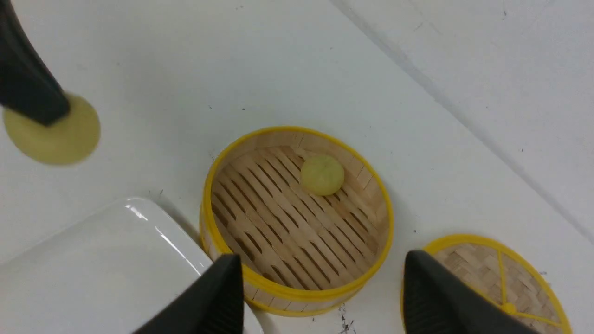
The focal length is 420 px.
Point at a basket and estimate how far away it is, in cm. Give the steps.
Pixel: (310, 240)
Edge pixels: (233, 143), (356, 291)
Size in pixels = √((356 − 233)² + (291 − 143)²) = 192 px
Physical size ≈ 22.5 cm
Depth = focal length × physical size / size in pixels = 420 × 22.5 / 192 = 49.2 cm
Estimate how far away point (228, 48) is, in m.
0.704
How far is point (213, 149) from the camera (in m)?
0.572
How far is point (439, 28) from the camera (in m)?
0.718
